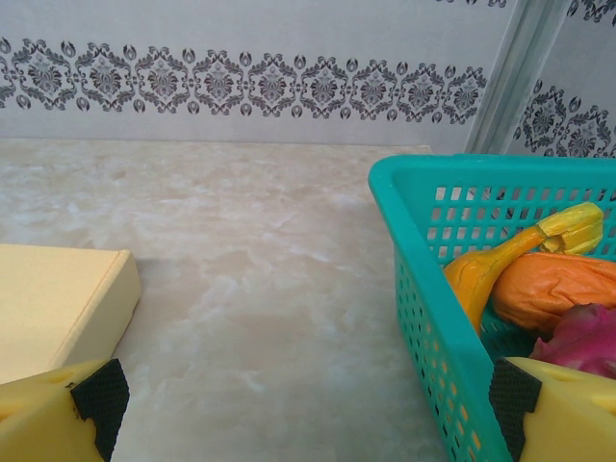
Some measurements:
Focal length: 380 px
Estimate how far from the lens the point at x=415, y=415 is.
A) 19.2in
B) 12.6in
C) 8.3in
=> C
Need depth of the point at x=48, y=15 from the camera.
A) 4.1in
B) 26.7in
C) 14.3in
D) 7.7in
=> C
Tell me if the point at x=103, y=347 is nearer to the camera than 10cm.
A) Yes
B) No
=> B
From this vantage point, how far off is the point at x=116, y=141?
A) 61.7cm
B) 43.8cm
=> B
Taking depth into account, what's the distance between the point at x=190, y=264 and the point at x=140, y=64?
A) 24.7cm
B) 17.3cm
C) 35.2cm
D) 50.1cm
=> A
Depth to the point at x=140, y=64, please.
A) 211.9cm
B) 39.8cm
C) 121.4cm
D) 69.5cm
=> B
